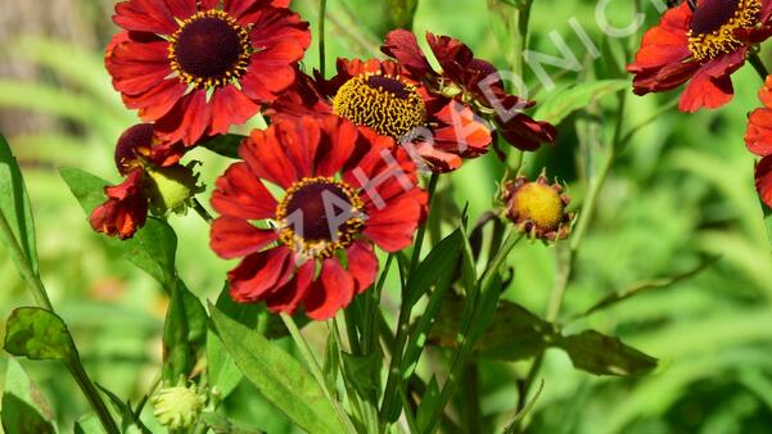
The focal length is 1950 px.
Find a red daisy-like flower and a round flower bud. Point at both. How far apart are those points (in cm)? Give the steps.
Red daisy-like flower: pixel (392, 111), depth: about 42.8 cm
Round flower bud: pixel (537, 208), depth: about 43.6 cm
Gap across the image: about 3.9 cm
Depth gap = 43.6 - 42.8 = 0.8 cm
Distance = sqrt(gap across the image^2 + depth gap^2) = sqrt(3.9^2 + 0.8^2) = 4.0 cm
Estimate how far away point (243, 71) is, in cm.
42.8
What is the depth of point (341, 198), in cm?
41.0
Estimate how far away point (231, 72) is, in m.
0.427
